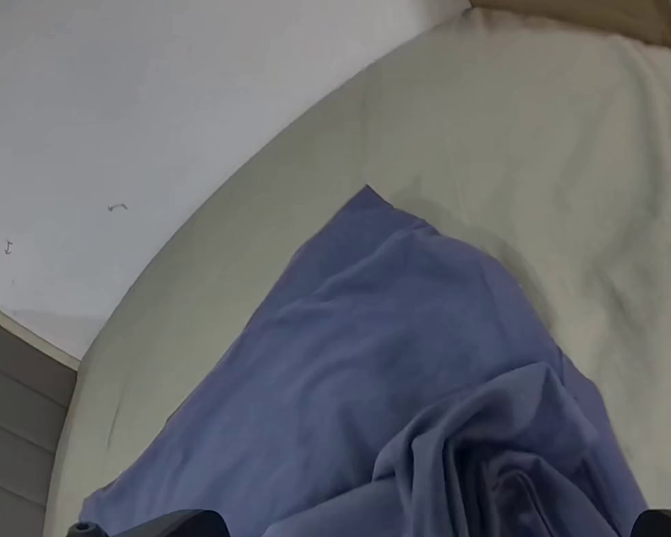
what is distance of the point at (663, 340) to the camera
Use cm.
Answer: 13.1 centimetres.
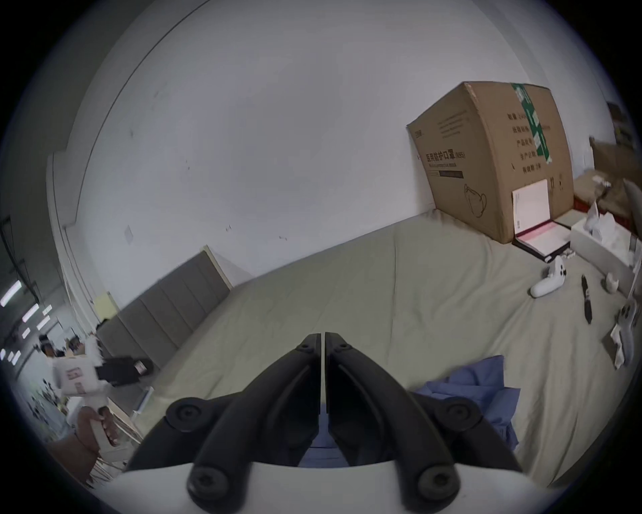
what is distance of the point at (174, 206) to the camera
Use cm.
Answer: 117.7 centimetres.
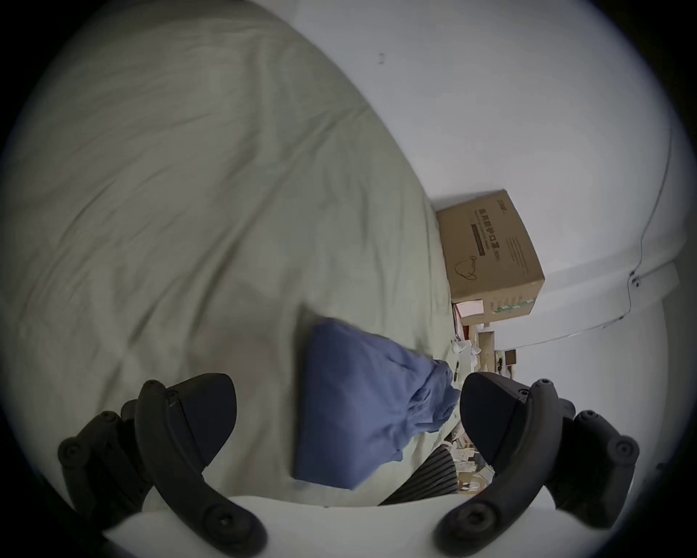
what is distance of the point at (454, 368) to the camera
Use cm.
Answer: 76.0 centimetres.
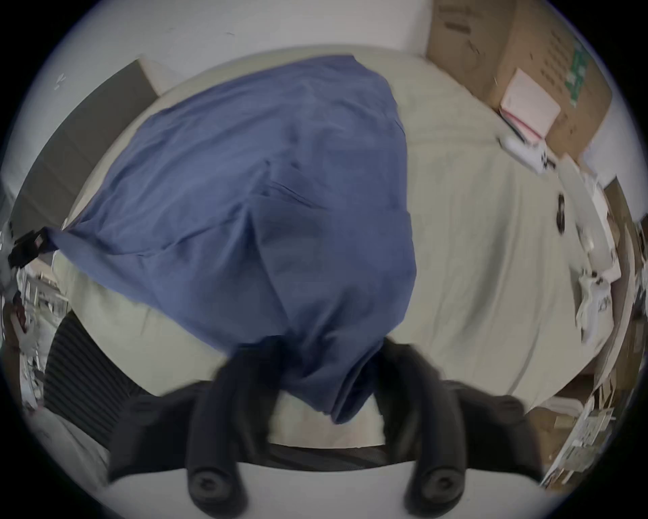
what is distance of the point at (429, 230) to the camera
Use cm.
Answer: 12.9 centimetres.
